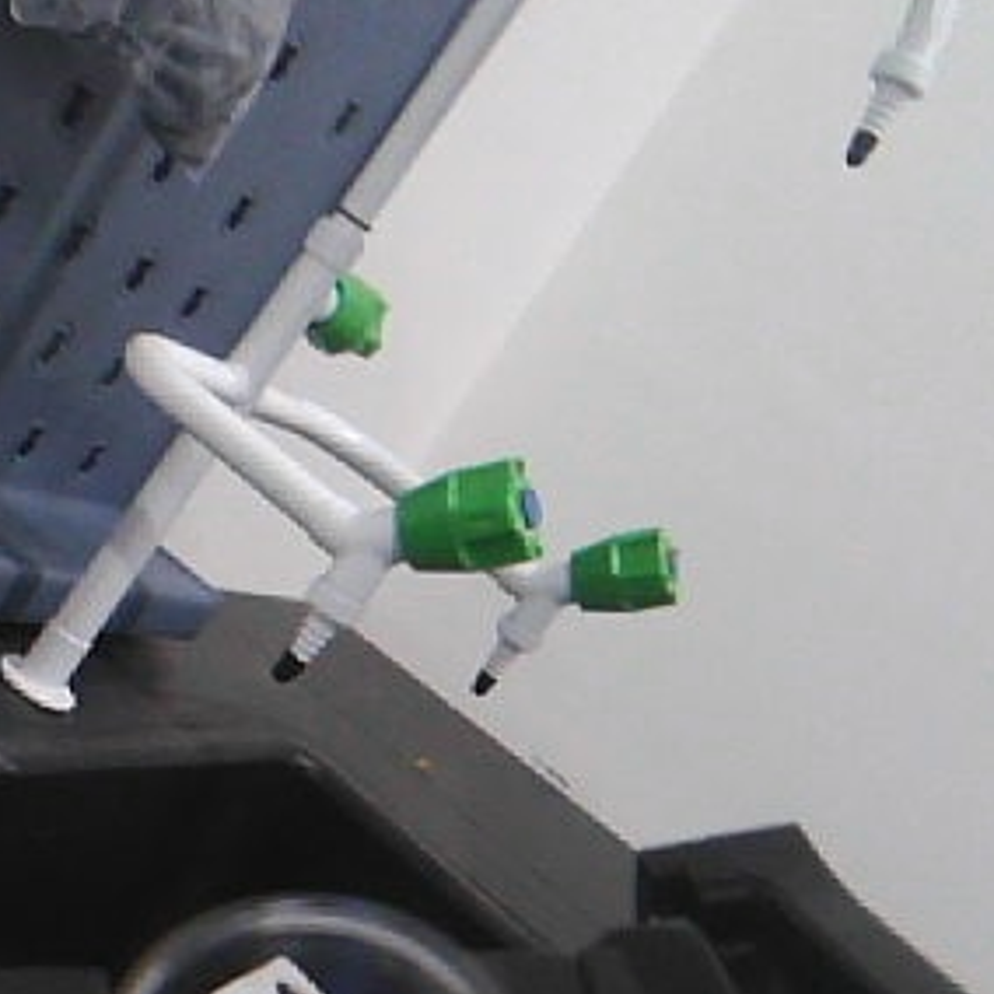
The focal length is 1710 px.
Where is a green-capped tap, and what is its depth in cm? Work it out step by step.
Location: (474, 519)
Endpoints: (460, 470), (477, 570)
Span in the image = sqrt((477 - 460)^2 + (570 - 470)^2) = 101 px
True span ≈ 4.0 cm
Distance from the camera = focal length * true span / span in the image = 1710 * 4.0 / 101 = 67.7 cm
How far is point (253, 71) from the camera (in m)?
0.791
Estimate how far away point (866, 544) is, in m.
1.342
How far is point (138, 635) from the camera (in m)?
1.035
